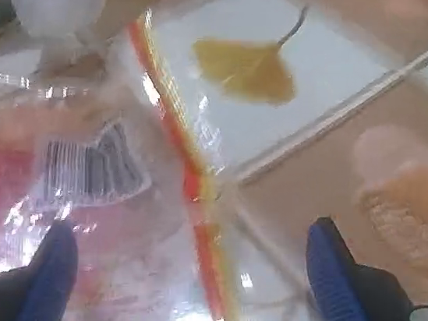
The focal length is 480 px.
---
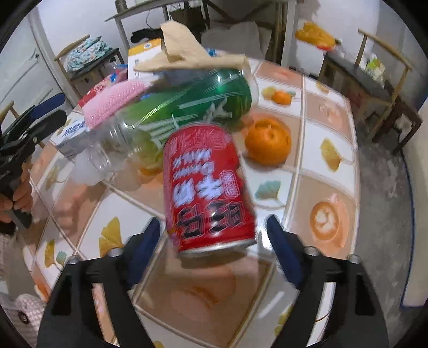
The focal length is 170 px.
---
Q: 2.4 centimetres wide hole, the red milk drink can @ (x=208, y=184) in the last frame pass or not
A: No
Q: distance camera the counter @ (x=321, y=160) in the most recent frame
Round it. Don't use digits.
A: Seventeen centimetres
